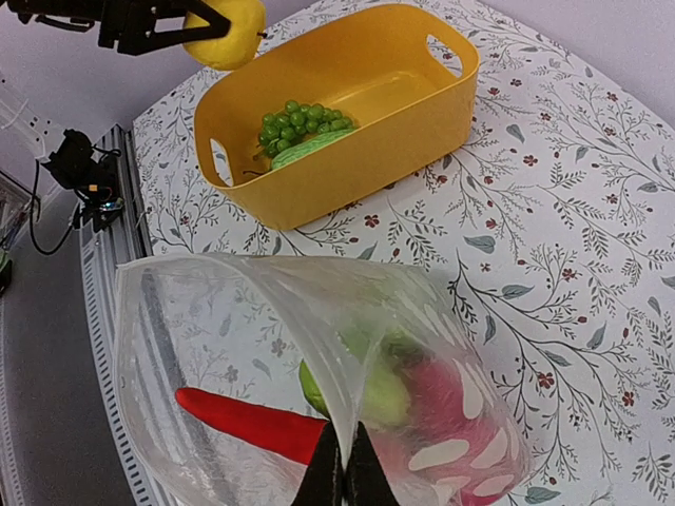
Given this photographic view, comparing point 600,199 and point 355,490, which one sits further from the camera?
point 600,199

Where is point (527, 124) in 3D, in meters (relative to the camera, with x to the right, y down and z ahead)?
(0.236, -0.157, 0.388)

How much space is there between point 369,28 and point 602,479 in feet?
1.871

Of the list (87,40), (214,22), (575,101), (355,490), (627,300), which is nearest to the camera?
(355,490)

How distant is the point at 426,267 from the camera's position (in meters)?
0.351

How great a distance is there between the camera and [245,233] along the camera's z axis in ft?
1.428

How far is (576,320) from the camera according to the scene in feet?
0.932

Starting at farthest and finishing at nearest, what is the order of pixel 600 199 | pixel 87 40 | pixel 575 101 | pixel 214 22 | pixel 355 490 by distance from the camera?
1. pixel 87 40
2. pixel 575 101
3. pixel 600 199
4. pixel 214 22
5. pixel 355 490

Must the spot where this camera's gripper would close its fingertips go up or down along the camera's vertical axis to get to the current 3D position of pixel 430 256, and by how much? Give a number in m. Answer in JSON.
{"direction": "up", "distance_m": 0.046}

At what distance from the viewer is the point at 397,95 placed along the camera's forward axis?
460mm

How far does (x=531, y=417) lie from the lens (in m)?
0.262

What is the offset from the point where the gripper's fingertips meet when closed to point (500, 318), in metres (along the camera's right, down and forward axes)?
(0.149, 0.011, 0.215)

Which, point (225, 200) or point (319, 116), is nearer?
point (319, 116)

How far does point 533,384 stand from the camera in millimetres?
274

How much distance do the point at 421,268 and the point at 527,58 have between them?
37.6 cm

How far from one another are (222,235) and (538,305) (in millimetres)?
375

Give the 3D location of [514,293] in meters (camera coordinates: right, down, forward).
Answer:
(0.167, 0.041, 0.314)

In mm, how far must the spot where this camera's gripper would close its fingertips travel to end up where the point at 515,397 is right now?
251

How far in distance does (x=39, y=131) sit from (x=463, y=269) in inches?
24.71

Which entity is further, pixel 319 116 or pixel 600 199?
pixel 319 116

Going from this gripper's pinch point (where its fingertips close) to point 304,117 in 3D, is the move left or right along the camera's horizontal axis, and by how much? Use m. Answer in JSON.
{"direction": "left", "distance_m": 0.046}

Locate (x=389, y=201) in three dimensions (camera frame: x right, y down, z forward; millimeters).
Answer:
(57, -54, 396)

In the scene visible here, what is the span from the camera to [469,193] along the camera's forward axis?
14.65 inches

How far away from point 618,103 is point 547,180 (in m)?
0.196

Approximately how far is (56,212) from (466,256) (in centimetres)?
81.9

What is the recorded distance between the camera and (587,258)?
30.3 cm

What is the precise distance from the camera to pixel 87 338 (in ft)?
1.460
